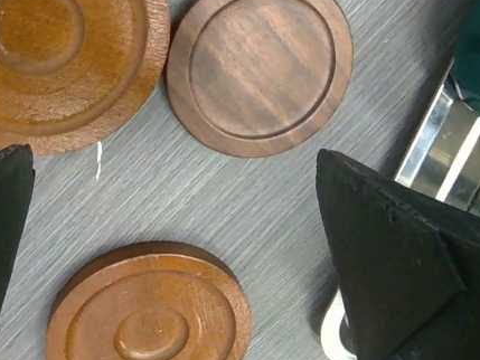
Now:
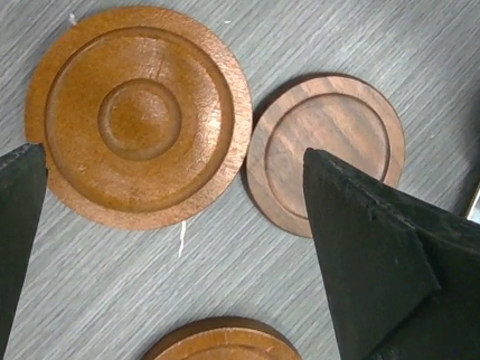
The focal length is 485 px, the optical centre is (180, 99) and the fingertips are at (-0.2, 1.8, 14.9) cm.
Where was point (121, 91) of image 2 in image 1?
out of view
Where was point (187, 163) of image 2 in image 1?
[95, 77]
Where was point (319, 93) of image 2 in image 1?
out of view
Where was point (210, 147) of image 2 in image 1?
[123, 57]
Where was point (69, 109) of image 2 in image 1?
out of view
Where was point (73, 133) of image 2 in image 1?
out of view
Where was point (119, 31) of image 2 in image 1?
out of view
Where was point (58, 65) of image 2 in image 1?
out of view
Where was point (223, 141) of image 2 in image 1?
[136, 50]
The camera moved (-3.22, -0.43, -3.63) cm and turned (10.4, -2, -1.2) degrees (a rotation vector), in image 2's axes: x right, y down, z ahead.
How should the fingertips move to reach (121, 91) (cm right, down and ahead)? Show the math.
Same point in image 1: out of view, so can't triangulate
Depth ≈ 23.3 cm
Right of the camera = (x - centre x) · depth / focal length = (121 - 180) · 23.3 / 485 = -2.8 cm
Down from the camera = (y - centre y) · depth / focal length = (91 - 99) · 23.3 / 485 = -0.4 cm
From the fingertips = (right, down, depth) - fingertips = (-2.8, -0.4, 23.3) - (-0.2, 1.8, 14.9) = (-2.6, -2.2, 8.4) cm
Would the fingertips close on that exact spot? no
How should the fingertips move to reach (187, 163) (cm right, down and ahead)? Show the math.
Same point in image 1: (95, 77)
Lens distortion: small
Corrected for the turn = (95, 77) rotated by (-10.4, 2, 1.2) degrees = (111, 164)
Disparity in x = 111 - 187 = -76 px
Pixels from centre = 111 - 180 = -69 px
Depth = (focal length · move right - pixels from centre · move ahead) / disparity = (485 · (-3.22) - (-69) · (-3.63)) / (-76) = (-1561.7 - 250.47) / (-76) = -1812.17 / (-76) = 23.8 cm
Right of the camera = (x - centre x) · depth / focal length = (187 - 180) · 23.8 / 485 = 0.3 cm
Down from the camera = (y - centre y) · depth / focal length = (163 - 99) · 23.8 / 485 = 3.1 cm
From the fingertips = (right, down, depth) - fingertips = (0.3, 3.1, 23.8) - (-0.2, 1.8, 14.9) = (0.5, 1.3, 8.9) cm
Would the fingertips close on that exact spot? no
